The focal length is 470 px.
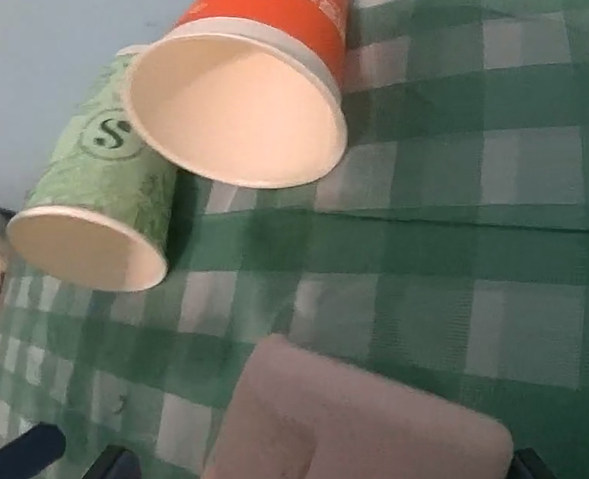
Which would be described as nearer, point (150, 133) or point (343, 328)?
point (343, 328)

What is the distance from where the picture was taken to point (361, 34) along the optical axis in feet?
0.711

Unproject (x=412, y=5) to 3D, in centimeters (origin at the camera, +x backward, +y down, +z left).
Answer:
(-20.4, -11.6, -5.4)

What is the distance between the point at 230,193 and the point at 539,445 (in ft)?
0.578

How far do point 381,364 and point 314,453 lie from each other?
3.01 inches

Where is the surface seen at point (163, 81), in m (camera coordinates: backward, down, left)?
(-0.180, -0.065, 0.053)

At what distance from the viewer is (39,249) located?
0.768 feet

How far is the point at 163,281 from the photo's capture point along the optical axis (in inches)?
9.51

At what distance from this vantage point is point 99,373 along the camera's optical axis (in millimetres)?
255

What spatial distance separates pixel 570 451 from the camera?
102 millimetres

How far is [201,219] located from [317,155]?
0.077 meters

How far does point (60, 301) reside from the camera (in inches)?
12.74

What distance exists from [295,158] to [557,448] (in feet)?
0.495

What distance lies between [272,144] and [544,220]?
0.401ft

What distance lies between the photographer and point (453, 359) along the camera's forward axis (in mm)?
134

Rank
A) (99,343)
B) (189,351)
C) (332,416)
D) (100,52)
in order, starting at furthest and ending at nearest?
(100,52) → (99,343) → (189,351) → (332,416)

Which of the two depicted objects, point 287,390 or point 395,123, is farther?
point 395,123

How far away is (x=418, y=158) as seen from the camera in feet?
0.558

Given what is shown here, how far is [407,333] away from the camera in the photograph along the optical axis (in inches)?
5.80

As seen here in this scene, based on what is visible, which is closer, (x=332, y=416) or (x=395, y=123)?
(x=332, y=416)

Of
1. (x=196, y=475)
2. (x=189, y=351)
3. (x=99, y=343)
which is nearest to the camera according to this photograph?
(x=196, y=475)

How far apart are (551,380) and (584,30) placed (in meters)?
0.132

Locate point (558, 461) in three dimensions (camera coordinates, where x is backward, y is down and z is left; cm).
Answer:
(-10.3, 5.8, -7.3)
